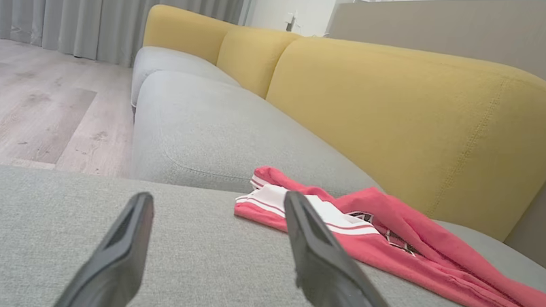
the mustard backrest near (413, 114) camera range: 876 millimetres
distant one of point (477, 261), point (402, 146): point (402, 146)
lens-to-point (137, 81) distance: 1739 millimetres
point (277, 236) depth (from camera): 359 millimetres
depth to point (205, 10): 3412 millimetres
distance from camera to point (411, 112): 884 millimetres
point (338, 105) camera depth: 1156 millimetres
